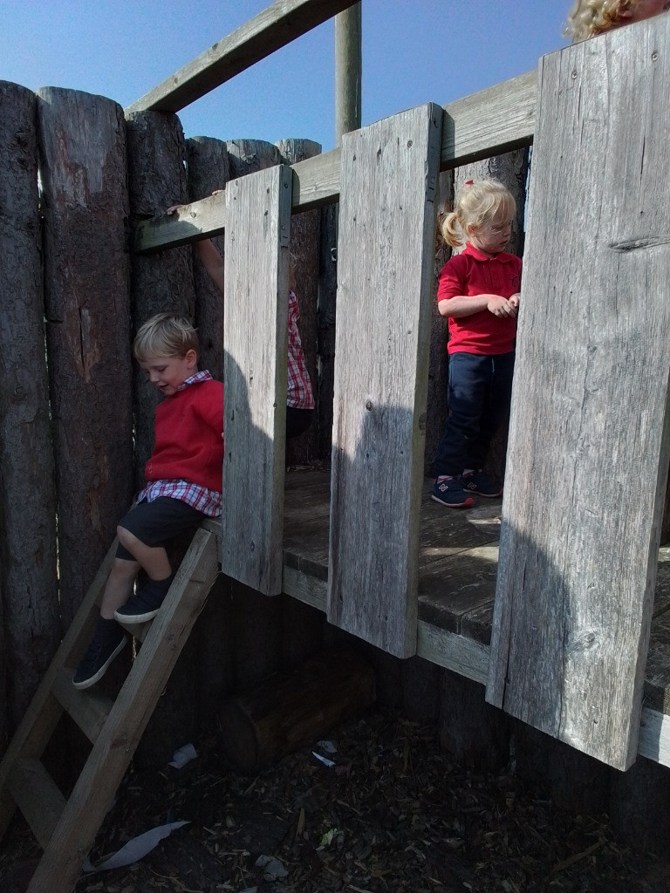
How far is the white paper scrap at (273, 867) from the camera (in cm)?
268.6
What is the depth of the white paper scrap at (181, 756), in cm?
329.1
